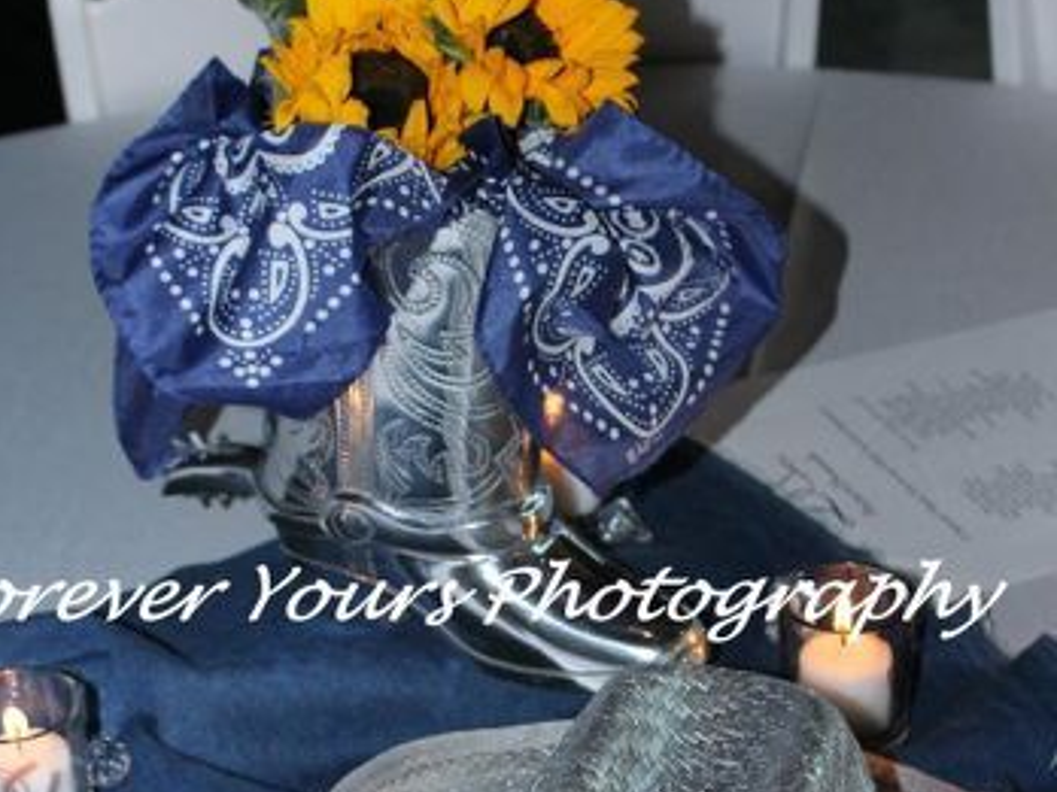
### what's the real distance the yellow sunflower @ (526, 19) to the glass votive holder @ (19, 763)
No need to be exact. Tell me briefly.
Around 0.3 m.

